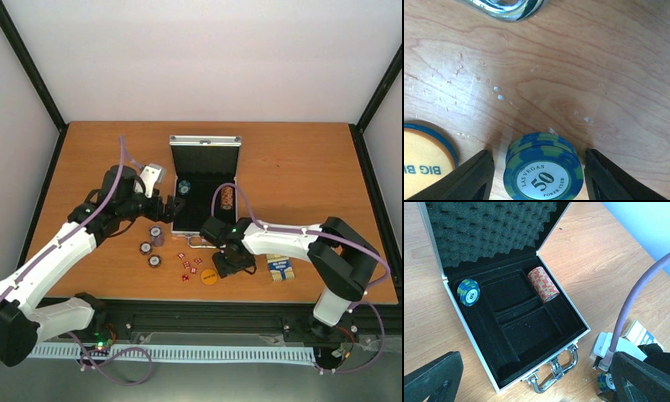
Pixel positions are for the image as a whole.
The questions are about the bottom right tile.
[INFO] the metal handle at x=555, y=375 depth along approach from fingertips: 0.133 m
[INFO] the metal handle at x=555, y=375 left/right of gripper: Right
